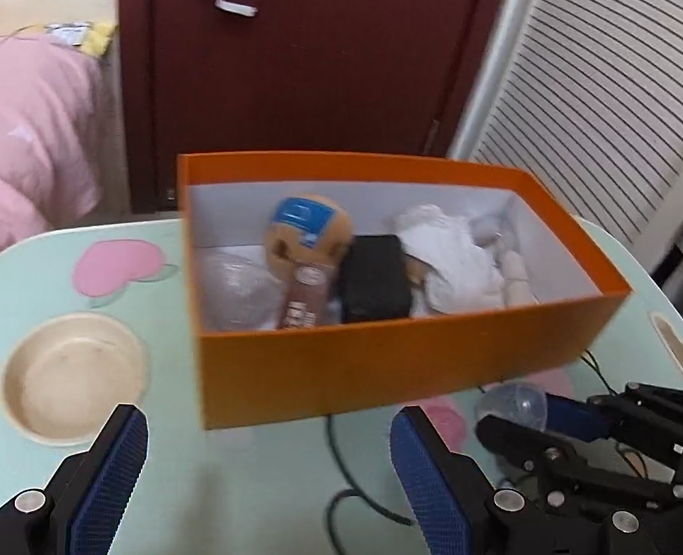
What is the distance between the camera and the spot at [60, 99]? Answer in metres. 0.458 metres
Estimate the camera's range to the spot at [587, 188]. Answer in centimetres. 71.3 centimetres
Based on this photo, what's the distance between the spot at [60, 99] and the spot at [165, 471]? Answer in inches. 21.0 inches
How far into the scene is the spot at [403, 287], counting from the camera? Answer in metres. 0.226 metres
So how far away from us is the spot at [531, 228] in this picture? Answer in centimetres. 29.4 centimetres
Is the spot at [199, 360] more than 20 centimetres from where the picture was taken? no
